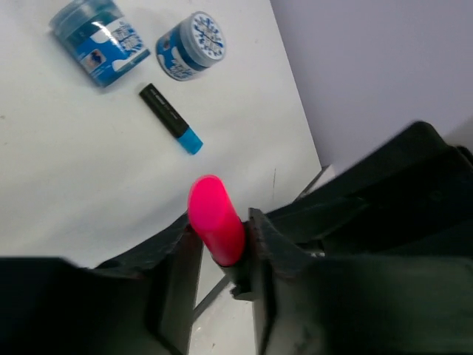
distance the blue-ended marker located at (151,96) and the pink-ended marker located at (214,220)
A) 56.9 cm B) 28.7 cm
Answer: B
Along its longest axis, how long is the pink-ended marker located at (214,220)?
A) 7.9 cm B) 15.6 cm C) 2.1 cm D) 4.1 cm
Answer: D
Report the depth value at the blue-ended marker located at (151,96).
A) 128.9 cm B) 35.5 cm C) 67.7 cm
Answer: B
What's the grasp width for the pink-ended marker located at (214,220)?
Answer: 1.8 cm
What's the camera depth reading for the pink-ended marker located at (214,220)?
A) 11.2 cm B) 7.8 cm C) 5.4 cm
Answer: A
